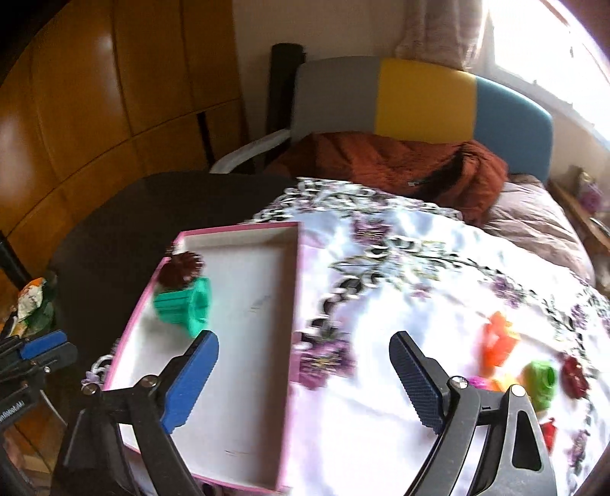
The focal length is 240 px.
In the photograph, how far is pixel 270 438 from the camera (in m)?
0.150

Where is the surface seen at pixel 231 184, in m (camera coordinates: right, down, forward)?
(-0.162, -0.186, 0.490)

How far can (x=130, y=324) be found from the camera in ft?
0.666

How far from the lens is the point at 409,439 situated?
142 millimetres

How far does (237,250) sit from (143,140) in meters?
0.899

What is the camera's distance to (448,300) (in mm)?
238

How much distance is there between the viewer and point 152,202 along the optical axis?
494mm

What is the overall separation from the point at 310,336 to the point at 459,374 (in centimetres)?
15.9

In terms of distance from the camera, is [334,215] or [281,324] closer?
[281,324]

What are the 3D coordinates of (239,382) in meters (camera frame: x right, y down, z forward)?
(-0.057, 0.104, 0.188)

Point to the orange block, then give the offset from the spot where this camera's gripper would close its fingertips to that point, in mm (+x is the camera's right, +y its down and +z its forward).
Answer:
(498, 342), offset (202, 42, 43)

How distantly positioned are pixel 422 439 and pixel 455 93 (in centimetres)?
95.3

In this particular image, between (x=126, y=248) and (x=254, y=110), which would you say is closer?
(x=126, y=248)

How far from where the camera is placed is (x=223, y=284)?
0.274 meters

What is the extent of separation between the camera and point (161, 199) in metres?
0.495

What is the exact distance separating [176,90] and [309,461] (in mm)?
1307

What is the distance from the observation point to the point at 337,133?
714mm

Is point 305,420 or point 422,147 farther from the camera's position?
point 422,147
